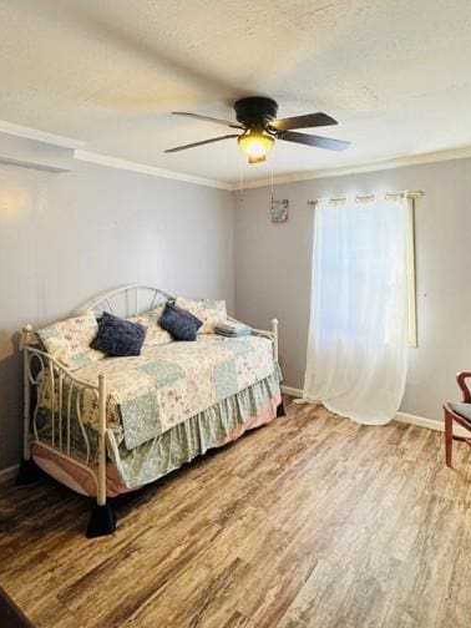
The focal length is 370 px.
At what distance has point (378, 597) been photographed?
6.43 ft

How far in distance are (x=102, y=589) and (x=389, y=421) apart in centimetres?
262

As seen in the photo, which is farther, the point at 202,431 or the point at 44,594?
the point at 202,431

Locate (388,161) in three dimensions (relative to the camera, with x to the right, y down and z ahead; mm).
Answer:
(1471, -1481, 3271)

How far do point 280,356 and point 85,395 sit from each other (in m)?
2.49

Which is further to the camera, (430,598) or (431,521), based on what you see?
(431,521)

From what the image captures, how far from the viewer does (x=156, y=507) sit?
2.62 meters

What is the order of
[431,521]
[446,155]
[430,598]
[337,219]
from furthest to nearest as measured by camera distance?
[337,219] > [446,155] > [431,521] > [430,598]

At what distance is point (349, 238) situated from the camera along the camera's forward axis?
11.8ft

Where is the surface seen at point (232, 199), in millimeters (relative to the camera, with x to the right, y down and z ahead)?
(-36, -1502, 4586)

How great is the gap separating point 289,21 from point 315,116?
18.9 inches

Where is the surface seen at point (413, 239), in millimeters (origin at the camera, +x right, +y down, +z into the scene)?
(1646, -706, 3261)

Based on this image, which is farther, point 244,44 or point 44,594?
point 44,594

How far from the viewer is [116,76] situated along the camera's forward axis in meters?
1.71

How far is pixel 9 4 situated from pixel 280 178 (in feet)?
10.3

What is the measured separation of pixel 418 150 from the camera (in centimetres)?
293

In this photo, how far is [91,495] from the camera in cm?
245

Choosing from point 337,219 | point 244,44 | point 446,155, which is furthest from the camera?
point 337,219

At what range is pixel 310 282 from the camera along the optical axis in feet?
13.3

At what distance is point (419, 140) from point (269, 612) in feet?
10.1

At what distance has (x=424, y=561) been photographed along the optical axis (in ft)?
7.03

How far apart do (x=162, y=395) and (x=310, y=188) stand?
8.59 ft

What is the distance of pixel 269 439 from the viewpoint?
3434 mm
